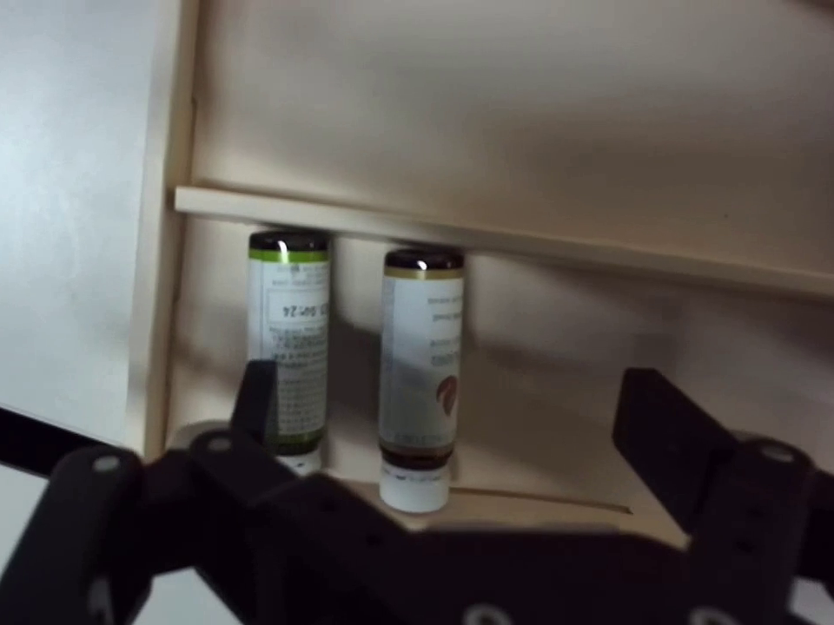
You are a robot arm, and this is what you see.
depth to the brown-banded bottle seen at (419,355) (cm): 18.5
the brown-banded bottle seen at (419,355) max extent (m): 0.081
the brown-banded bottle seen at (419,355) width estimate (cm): 2.4
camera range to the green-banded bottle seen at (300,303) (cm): 18.1
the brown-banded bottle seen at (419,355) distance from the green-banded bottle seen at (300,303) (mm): 38
